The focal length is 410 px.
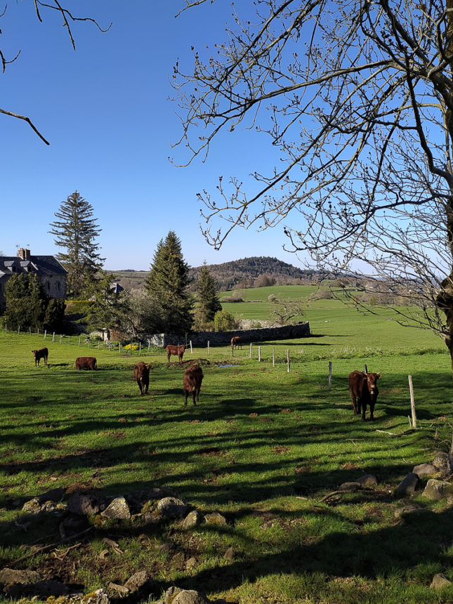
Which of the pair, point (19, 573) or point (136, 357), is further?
point (136, 357)

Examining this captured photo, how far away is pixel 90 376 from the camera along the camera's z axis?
901 inches

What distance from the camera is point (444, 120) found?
6.63m

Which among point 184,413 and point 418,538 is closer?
point 418,538

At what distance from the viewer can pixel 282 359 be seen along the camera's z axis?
32578 mm

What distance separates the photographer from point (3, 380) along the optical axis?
20.4 meters

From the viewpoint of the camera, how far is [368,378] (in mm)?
13134

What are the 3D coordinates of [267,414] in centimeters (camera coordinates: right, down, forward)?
(137, 383, 1417)

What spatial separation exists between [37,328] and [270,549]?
47.2 m

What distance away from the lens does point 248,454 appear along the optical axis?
33.3ft

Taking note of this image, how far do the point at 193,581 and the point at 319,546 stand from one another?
184cm

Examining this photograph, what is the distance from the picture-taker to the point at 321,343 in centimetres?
4911

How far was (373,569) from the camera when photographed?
5416mm

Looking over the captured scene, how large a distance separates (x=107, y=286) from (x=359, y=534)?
1736 inches

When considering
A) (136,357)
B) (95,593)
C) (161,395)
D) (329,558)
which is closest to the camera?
(95,593)

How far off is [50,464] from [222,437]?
14.4ft

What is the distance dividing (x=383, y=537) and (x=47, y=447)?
8.40 meters

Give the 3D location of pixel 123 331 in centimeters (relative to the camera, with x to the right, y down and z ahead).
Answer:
(-1233, 353, 4876)

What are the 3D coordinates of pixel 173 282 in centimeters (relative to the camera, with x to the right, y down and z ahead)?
(-738, -274, 5658)

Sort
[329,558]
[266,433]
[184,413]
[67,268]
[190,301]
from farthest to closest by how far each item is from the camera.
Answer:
[67,268] → [190,301] → [184,413] → [266,433] → [329,558]

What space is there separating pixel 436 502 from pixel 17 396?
14949mm

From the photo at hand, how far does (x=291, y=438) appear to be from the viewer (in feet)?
37.8

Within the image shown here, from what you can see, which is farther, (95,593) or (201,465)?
(201,465)
